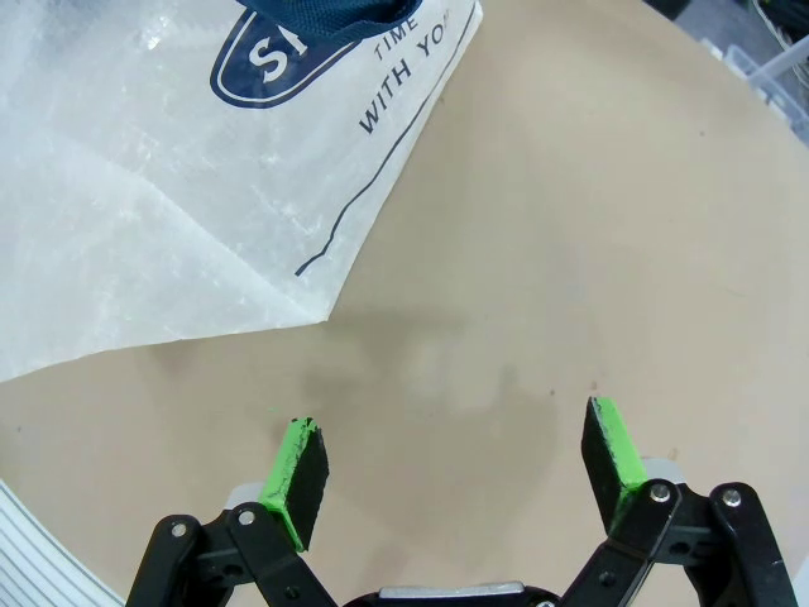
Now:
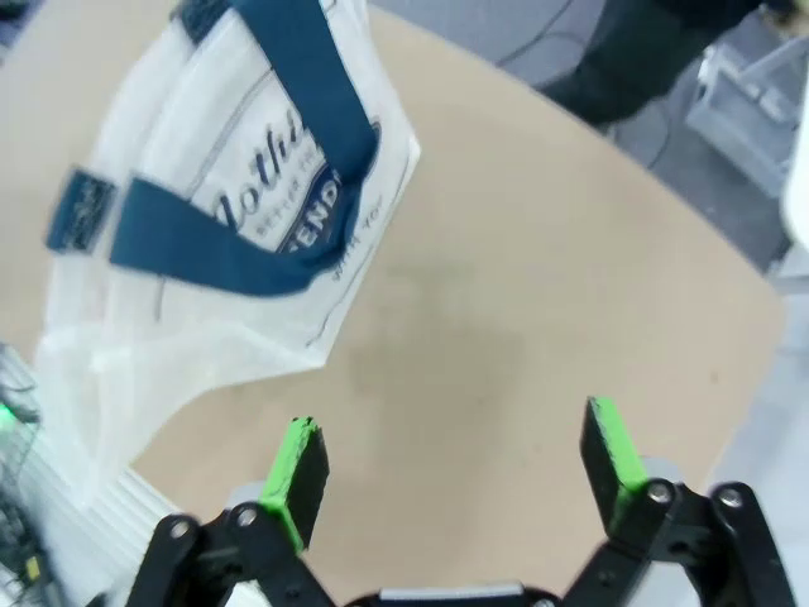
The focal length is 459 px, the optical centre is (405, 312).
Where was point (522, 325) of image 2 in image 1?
[650, 264]
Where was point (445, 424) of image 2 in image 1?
[544, 426]
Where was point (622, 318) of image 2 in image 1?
[760, 263]
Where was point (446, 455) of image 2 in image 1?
[545, 480]
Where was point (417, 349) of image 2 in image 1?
[499, 297]
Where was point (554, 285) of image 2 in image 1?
[683, 209]
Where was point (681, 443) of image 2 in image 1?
out of view
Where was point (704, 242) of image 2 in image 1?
out of view
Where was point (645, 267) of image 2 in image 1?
[773, 200]
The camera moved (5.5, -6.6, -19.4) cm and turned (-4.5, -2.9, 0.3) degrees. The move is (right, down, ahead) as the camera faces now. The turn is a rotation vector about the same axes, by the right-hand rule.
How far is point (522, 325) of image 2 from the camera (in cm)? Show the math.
Match in image 1: (650, 264)
Lens distortion: too large to triangulate
Depth: about 45.2 cm
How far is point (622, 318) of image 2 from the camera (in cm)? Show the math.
Match in image 1: (760, 263)
Lens distortion: too large to triangulate
Depth: about 45.4 cm
